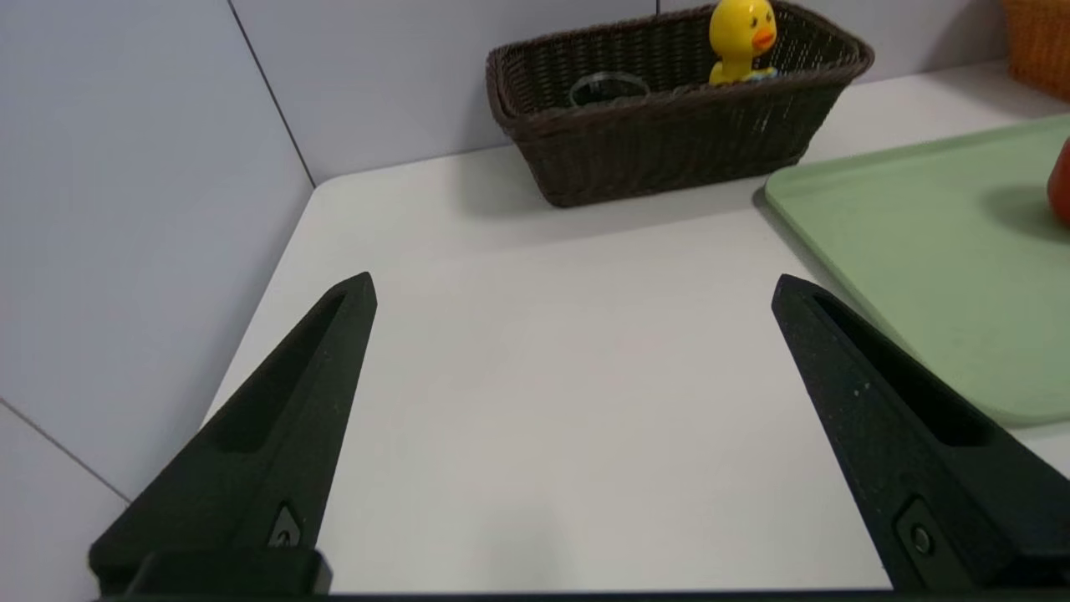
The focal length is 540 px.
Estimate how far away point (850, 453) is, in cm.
9.5
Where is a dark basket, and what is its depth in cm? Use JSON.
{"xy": [696, 135], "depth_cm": 42.7}
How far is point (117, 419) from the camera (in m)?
0.316
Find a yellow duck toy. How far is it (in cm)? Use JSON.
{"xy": [748, 26], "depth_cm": 45.2}
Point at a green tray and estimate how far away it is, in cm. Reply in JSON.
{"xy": [923, 218], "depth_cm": 39.4}
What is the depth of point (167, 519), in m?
0.063
